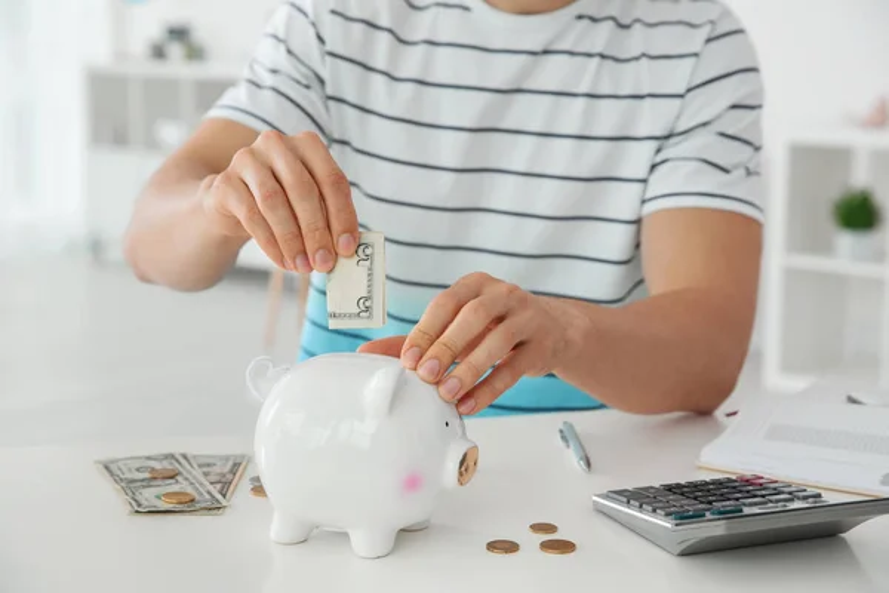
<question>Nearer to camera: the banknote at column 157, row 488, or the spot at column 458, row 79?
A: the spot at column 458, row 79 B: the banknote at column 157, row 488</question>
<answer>B: the banknote at column 157, row 488</answer>
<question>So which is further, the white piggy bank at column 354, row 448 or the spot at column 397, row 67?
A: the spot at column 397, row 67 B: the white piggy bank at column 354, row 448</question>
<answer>A: the spot at column 397, row 67</answer>
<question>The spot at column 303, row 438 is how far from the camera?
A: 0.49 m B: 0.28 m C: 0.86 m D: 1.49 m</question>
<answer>D: 1.49 m</answer>
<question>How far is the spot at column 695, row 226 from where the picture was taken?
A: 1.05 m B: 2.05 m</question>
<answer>B: 2.05 m</answer>
